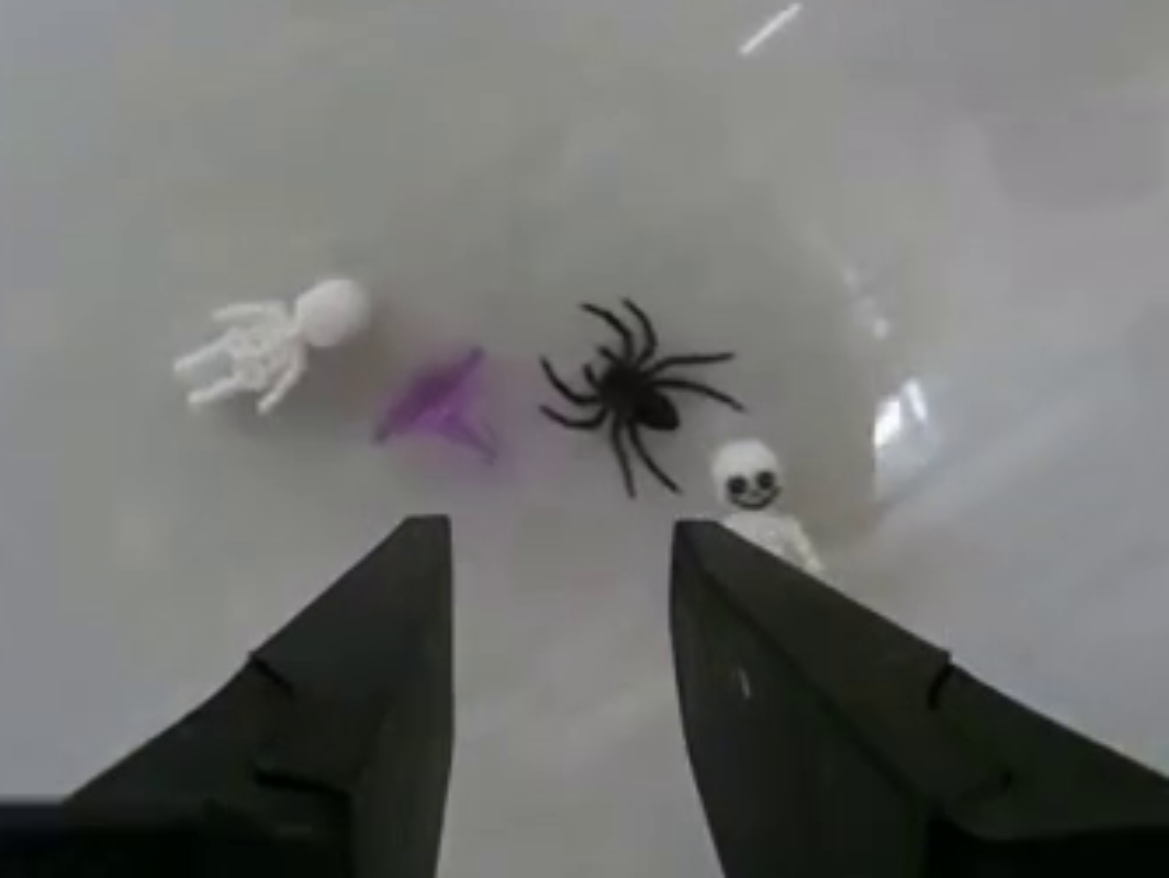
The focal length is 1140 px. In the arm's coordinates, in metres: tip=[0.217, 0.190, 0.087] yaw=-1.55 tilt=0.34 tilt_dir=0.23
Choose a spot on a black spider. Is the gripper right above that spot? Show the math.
Black spider: at (635, 390)
Going straight down, the gripper lands at: (561, 469)
Error right in the image ≈ 0.012 m
Error up in the image ≈ 0.015 m
Image right, in the arm's axes = (cos(yaw), sin(yaw)) = (cos(-1.55), sin(-1.55)) = (0.021, -1.000)
Image up, in the arm's axes = (-sin(yaw), cos(yaw)) = (1.000, 0.021)
Move = error right × image right + error up × image up = 0.012 × (0.021, -1.000) + 0.015 × (1.000, 0.021) = (0.015, -0.012) m
Target = tip + move = (0.217, 0.190) + (0.015, -0.012) = (0.232, 0.178) m
Distance to move = √(0.015² + (-0.012)²) = 0.019 m
Lined up (within 0.02 m)? 0.019 < 0.02, so yes
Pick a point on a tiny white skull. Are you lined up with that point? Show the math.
Tiny white skull: at (747, 480)
Going straight down, the gripper lands at: (561, 469)
Error right in the image ≈ 0.031 m
Error up in the image ≈ -0.001 m
Image right, in the arm's axes = (cos(yaw), sin(yaw)) = (cos(-1.55), sin(-1.55)) = (0.021, -1.000)
Image up, in the arm's axes = (-sin(yaw), cos(yaw)) = (1.000, 0.021)
Move = error right × image right + error up × image up = 0.031 × (0.021, -1.000) + (-0.001) × (1.000, 0.021) = (0.000, -0.031) m
Target = tip + move = (0.217, 0.190) + (0.000, -0.031) = (0.217, 0.159) m
Distance to move = √(0.000² + (-0.031)²) = 0.031 m
Lined up (within 0.02 m)? 0.031 ≥ 0.02, so no
